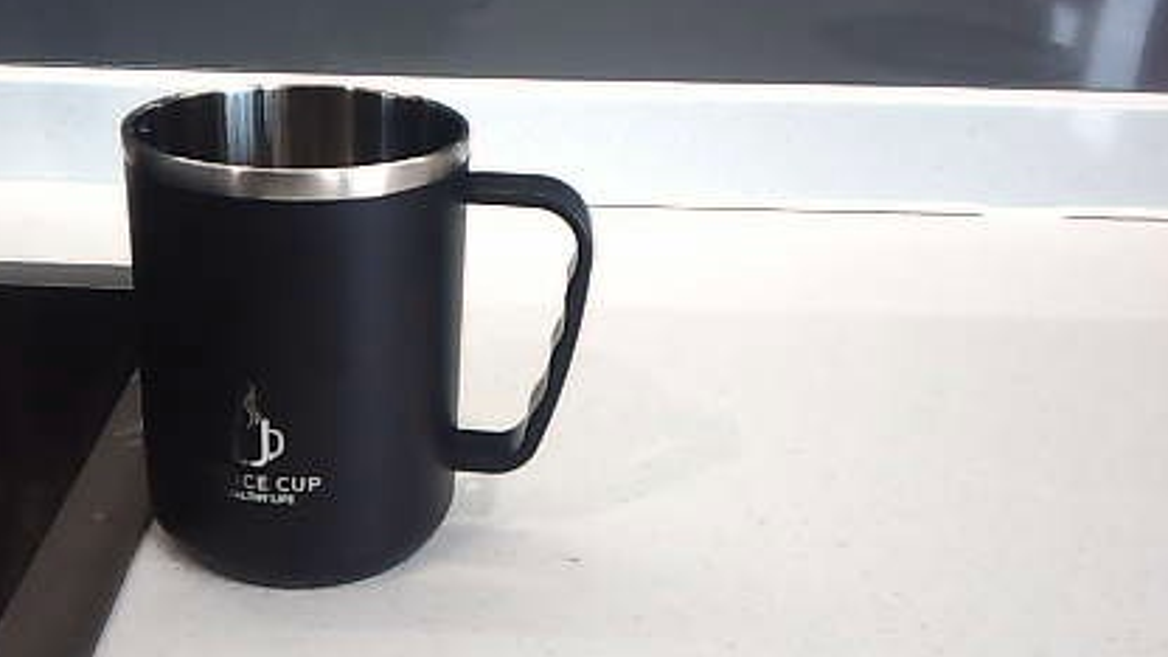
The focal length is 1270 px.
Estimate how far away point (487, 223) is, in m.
0.577
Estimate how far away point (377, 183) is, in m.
0.278
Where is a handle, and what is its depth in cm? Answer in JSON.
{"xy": [484, 450], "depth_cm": 33.5}
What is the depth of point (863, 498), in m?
0.364
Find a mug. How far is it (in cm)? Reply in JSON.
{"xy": [299, 211], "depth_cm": 27.6}
